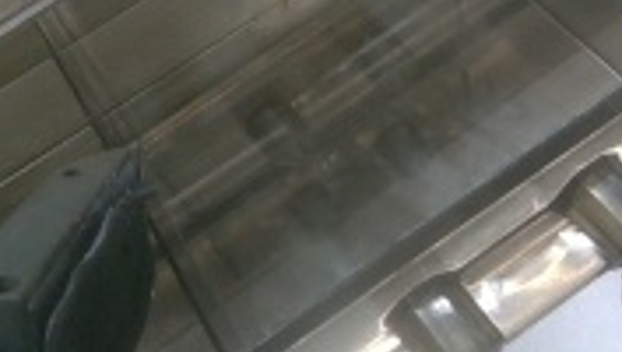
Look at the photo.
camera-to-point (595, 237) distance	8 cm.
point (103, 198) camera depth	8 cm.
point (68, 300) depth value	7 cm.
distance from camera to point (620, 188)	8 cm.
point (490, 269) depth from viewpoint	8 cm.
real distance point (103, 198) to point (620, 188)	6 cm.
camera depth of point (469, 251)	8 cm.
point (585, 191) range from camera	8 cm.
